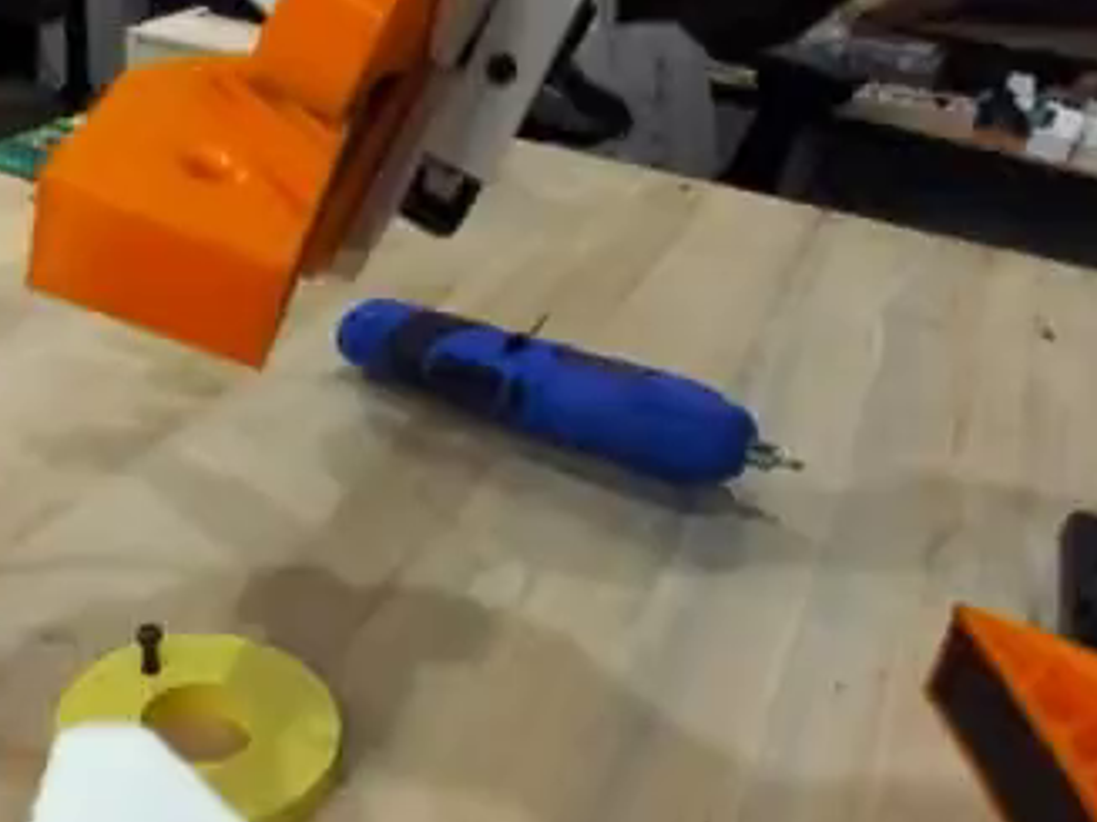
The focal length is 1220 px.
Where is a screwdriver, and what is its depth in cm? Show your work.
Location: (608, 411)
Edges: (345, 320), (790, 468)
Span in pixels = sqrt((790 - 345)**2 + (468 - 320)**2) = 469 px
Physical span ~ 22.9 cm
Depth = focal length * physical span / span in pixels = 1220 * 22.9 / 469 = 59.6 cm
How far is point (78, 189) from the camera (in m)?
0.181
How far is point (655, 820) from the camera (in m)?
0.391
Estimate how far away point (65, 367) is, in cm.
60.8
